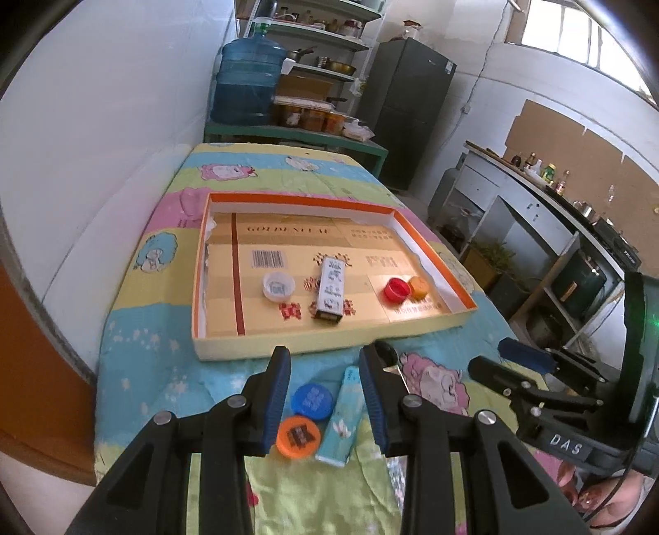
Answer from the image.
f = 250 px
Input: Scanning upward from the bottom edge of the image, which of the red cap at [396, 289] or the blue cap at [312, 400] do you hit last?
Output: the red cap
Input: Does nudging the red cap at [396, 289] on its left side, as the camera sees it, move it closer or farther, relative to the orange cap at [297, 436]?
Output: farther
Input: Would sliding the orange cap at [297, 436] rightward in the image start closing the horizontal gap to the orange-yellow cap at [421, 286]?
Output: yes
